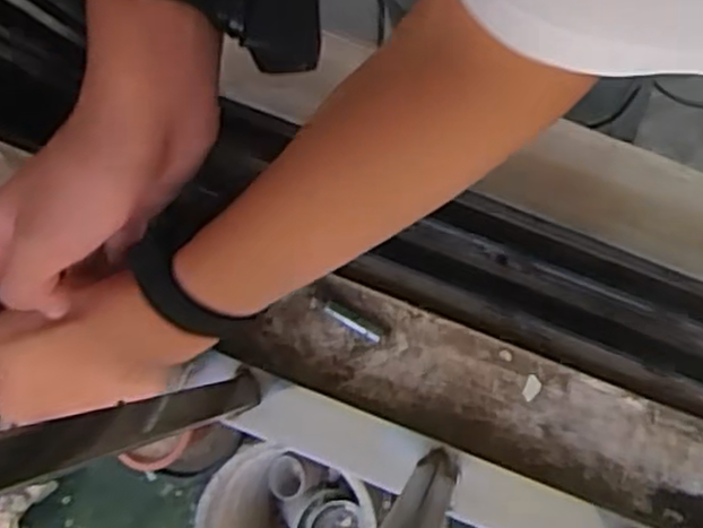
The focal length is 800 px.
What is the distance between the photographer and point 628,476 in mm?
507

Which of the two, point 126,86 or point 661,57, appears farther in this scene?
point 126,86

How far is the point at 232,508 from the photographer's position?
5.634 feet

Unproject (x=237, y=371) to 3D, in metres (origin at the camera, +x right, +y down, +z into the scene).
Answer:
(-0.065, 0.064, 0.531)

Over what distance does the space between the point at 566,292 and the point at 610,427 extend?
9.5 centimetres

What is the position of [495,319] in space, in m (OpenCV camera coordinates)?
(0.094, 0.035, 0.511)

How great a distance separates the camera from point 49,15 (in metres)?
0.366

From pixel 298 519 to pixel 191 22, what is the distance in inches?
61.51

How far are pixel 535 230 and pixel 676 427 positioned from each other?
158 millimetres

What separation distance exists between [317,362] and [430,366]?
74mm

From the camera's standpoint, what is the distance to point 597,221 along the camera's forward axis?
51.8 cm

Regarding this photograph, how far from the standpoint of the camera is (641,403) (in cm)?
50.4

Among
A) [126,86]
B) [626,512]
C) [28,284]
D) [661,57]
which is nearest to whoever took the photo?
[661,57]

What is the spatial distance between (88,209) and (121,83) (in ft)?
0.183

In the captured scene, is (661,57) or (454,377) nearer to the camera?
(661,57)

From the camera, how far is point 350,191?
328 mm

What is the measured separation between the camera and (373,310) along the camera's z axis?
1.777 feet

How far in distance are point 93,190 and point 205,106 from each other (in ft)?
0.193

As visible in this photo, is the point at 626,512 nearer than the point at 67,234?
No

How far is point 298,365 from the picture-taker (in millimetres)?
549

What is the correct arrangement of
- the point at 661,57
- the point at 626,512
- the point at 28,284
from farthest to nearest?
the point at 626,512
the point at 28,284
the point at 661,57

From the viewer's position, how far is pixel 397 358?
0.539 m

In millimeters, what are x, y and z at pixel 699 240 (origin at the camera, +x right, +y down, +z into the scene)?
(234, -15, 506)
